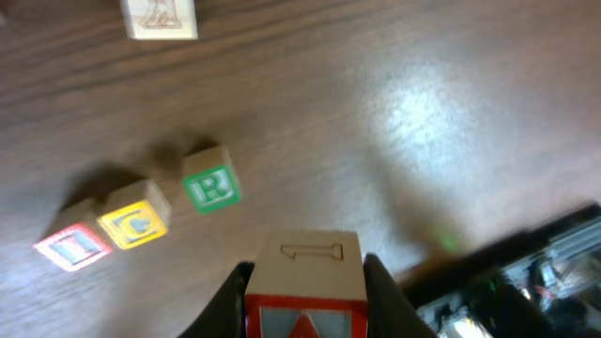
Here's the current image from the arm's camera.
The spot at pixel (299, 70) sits 0.21 metres from the camera.
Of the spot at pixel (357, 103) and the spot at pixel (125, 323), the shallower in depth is the spot at pixel (357, 103).
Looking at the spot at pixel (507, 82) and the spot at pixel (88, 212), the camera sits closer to the spot at pixel (88, 212).
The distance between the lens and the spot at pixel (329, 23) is 0.20 metres.
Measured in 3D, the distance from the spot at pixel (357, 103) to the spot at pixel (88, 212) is 0.20 metres.
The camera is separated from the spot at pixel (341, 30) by 0.20 metres.
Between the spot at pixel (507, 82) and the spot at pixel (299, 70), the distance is 0.19 metres.
